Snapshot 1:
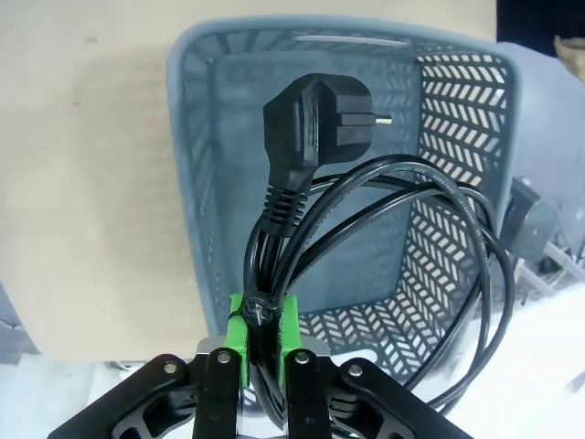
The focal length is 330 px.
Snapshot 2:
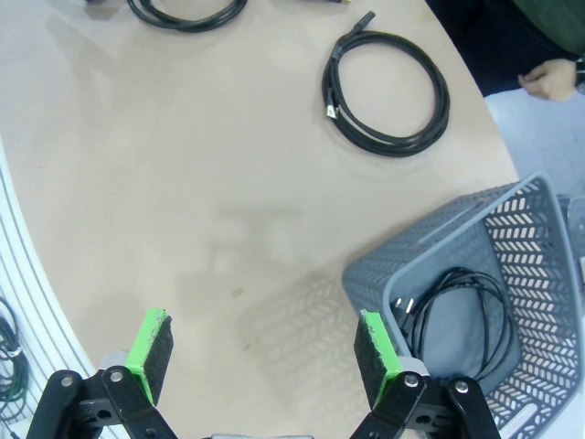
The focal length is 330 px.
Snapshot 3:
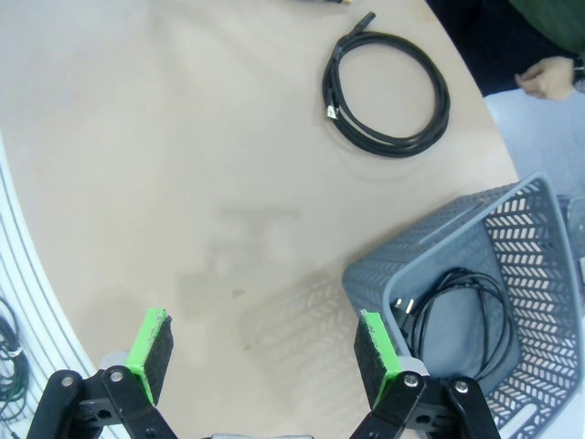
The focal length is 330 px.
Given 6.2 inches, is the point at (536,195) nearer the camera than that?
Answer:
No.
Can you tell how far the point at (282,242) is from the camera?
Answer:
13.3 inches.
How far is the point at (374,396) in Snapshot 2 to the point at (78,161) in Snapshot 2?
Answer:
13.9 inches.
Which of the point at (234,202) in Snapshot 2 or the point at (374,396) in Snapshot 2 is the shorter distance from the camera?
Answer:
The point at (374,396) in Snapshot 2.
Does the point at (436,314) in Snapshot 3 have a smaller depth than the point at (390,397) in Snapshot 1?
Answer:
No.
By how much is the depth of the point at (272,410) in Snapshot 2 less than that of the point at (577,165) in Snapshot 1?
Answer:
45.8 inches.
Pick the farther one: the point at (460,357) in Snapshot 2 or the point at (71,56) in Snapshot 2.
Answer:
The point at (460,357) in Snapshot 2.
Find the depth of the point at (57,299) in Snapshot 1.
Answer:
12.4 inches.
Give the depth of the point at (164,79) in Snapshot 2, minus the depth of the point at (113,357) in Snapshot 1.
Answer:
-1.9 inches.
